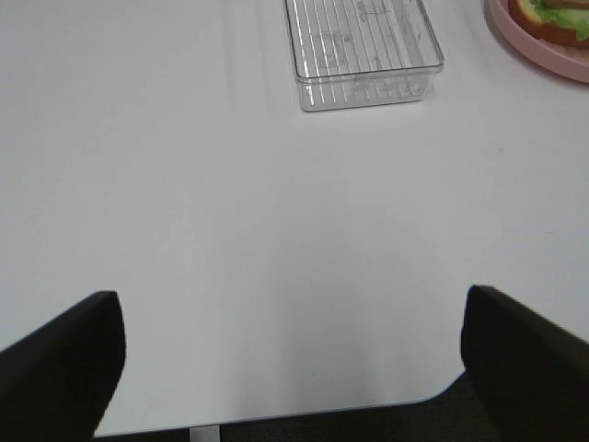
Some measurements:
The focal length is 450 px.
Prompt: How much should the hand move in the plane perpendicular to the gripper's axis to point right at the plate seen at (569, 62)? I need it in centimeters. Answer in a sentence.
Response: Slide 26.6cm right and 4.1cm up.

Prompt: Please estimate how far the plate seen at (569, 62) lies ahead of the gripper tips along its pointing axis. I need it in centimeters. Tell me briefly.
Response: 34.6cm along the approach axis.

